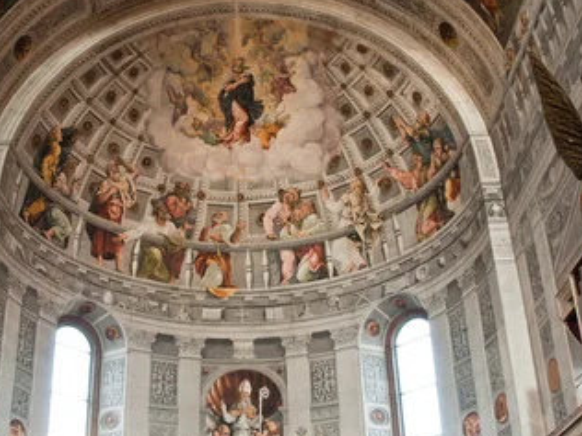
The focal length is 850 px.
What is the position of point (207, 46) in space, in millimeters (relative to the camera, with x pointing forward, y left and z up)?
(22273, 2198, 4446)

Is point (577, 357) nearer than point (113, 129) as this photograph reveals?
Yes

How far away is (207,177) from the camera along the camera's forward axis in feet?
75.8

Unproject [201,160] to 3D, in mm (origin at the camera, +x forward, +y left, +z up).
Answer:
(22967, 2429, 1540)

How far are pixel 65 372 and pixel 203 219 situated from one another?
5699 millimetres

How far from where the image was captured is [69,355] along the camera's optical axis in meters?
20.1

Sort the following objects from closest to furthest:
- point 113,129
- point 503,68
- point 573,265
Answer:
point 573,265 < point 503,68 < point 113,129

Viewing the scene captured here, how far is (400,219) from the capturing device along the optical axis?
21.5 m

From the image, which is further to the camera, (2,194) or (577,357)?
(2,194)

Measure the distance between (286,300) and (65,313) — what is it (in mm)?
5698

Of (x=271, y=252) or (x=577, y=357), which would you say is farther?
(x=271, y=252)

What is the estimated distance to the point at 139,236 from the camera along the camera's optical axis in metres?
21.9

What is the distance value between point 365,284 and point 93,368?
7.10 m

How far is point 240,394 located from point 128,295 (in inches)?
148

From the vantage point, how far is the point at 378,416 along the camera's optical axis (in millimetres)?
20092

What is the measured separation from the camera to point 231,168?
23136 mm

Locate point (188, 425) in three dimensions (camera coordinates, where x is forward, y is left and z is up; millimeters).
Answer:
(20115, 2470, -5032)

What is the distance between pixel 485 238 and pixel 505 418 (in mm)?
3789

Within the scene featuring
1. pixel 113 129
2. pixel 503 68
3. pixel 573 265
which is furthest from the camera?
pixel 113 129

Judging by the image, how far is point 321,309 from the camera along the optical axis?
21.8 meters

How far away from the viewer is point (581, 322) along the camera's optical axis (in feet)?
43.2

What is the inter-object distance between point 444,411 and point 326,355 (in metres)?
3.47

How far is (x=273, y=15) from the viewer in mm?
21586
